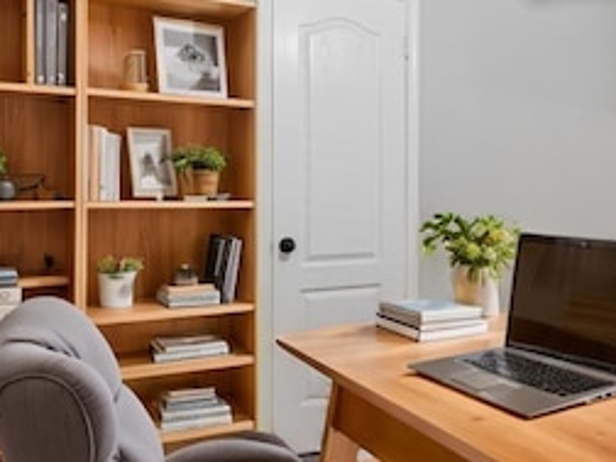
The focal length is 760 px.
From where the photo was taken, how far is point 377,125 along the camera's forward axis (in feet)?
11.4

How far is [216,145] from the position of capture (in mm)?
3290

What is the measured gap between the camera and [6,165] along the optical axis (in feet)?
9.87

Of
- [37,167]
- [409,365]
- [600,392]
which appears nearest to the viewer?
[600,392]

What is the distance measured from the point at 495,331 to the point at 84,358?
1158 mm

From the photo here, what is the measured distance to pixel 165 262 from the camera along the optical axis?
3.28 m

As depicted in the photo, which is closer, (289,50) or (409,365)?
(409,365)

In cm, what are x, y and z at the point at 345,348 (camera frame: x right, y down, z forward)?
(12, 32, 217)

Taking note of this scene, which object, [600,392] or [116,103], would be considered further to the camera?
[116,103]

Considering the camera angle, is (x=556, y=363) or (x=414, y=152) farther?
(x=414, y=152)

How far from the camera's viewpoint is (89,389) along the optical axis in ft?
4.09

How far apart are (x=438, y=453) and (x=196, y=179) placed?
1.58 metres

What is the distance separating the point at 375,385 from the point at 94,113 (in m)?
1.84

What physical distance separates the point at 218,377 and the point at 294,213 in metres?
0.73

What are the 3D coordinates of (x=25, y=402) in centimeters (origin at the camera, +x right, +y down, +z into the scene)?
(-39, 24, 124)

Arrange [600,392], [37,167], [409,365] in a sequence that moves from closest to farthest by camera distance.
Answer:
1. [600,392]
2. [409,365]
3. [37,167]

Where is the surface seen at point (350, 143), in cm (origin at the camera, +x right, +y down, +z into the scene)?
(20, -40, 343)

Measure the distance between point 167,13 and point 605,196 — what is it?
94.7 inches

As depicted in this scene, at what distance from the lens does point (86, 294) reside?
2.99m

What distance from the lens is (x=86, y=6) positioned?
293 centimetres

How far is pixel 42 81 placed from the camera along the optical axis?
286 centimetres

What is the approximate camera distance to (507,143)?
3756 millimetres

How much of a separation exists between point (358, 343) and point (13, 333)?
1024mm
